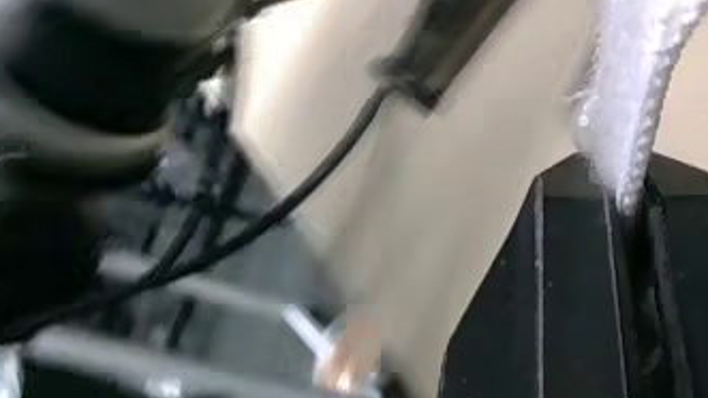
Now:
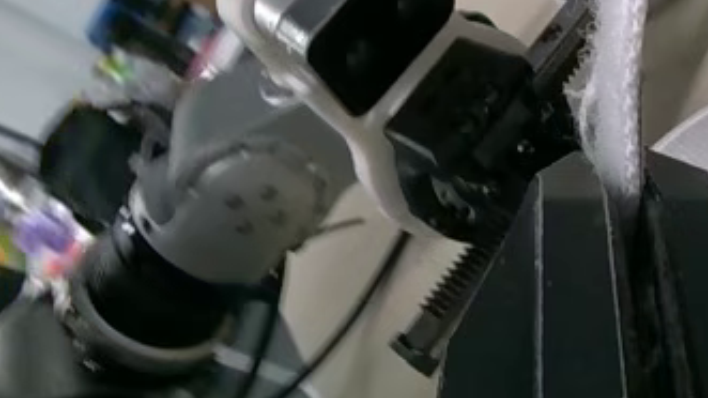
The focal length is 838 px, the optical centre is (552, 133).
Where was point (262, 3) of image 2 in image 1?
out of view
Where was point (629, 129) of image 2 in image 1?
moved
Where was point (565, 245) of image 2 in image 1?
on the gripper
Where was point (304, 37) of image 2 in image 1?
out of view
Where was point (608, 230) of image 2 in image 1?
on the gripper
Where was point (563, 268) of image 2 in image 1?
on the gripper
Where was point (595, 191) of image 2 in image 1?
on the gripper
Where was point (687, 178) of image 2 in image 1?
on the gripper
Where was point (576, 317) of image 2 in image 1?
on the gripper
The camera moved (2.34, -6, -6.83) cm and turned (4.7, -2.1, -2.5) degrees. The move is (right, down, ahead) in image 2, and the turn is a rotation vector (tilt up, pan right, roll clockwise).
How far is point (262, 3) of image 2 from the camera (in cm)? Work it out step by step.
Match in image 1: out of view, so can't triangulate
Depth by eye ≈ 18.7 cm
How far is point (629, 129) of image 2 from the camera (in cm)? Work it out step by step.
Match in image 1: it moved, so can't triangulate
Depth by eye ≈ 7.9 cm
